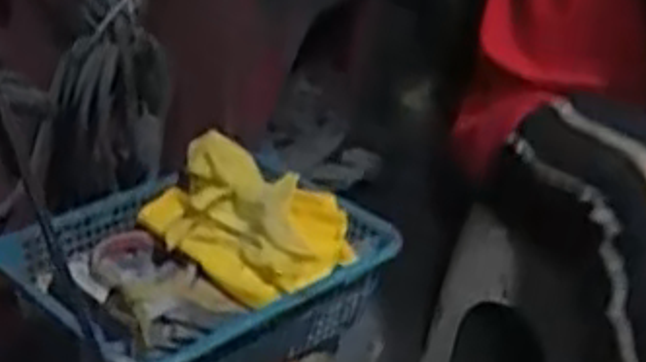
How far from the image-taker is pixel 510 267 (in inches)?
45.59

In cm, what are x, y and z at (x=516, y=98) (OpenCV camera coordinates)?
(18.5, -7.9, 108.5)

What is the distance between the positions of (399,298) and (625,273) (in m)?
0.62

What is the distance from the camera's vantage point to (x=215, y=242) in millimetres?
1012

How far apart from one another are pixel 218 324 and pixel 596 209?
1.080 ft

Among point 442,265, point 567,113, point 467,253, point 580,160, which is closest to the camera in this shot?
point 580,160

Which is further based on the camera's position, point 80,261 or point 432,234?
point 432,234

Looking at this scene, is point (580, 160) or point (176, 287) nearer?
point (580, 160)

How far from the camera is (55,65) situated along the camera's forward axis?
1.05 metres

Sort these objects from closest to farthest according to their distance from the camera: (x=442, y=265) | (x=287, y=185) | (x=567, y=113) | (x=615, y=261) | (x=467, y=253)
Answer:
(x=615, y=261)
(x=567, y=113)
(x=287, y=185)
(x=467, y=253)
(x=442, y=265)

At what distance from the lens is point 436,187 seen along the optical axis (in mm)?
1346

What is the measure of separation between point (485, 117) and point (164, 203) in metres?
0.35

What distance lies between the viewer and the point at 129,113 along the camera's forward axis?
1113mm

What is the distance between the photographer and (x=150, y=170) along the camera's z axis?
112.8 centimetres

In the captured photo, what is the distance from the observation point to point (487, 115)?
1156mm

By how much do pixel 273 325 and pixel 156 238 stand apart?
18.0 cm

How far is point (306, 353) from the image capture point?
0.98 metres

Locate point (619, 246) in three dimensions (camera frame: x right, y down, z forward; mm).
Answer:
(192, 43, 733)

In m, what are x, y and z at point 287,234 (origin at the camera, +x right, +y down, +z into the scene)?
(-0.033, 0.049, 1.011)

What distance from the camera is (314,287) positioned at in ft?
3.05

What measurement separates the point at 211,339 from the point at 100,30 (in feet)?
1.14

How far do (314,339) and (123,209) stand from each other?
22.3cm

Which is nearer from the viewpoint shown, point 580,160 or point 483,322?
point 580,160
